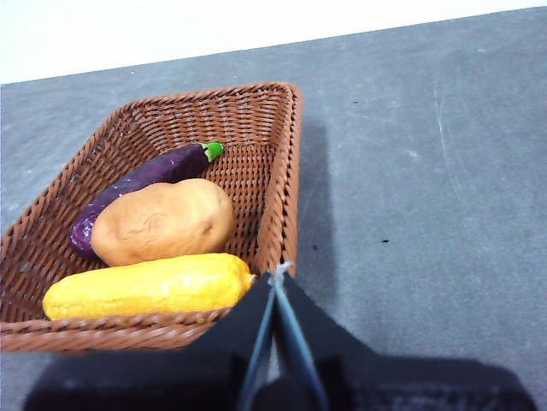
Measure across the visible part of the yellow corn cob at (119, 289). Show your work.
Physical size ≈ 12.6 cm
Opposite edges: (45, 295), (252, 279)
Apparent size = √((252 − 45)² + (295 − 279)²) = 208 px
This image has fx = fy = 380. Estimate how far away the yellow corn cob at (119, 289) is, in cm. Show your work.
Distance from the camera = focal length × physical size / apparent size = 380 × 12.6 / 208 = 23.0 cm
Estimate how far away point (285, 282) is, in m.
0.114
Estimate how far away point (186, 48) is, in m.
0.712
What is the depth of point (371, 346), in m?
0.227
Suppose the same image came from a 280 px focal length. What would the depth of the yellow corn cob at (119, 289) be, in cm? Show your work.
Distance from the camera = focal length × physical size / apparent size = 280 × 12.6 / 208 = 17.0 cm
